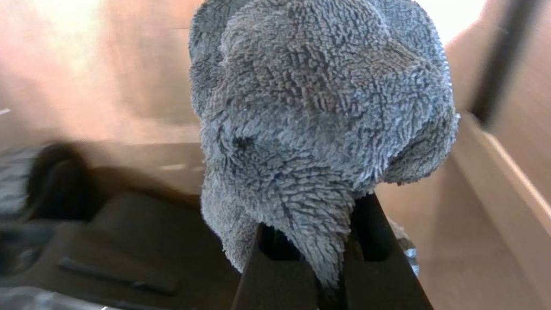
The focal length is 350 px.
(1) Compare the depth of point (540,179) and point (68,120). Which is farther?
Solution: Point (68,120)
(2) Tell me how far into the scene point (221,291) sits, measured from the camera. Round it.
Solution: ~40 cm
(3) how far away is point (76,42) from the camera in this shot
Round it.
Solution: ~41 cm
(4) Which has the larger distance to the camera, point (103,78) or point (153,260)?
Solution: Point (103,78)
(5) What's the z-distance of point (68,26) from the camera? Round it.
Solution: ~40 cm
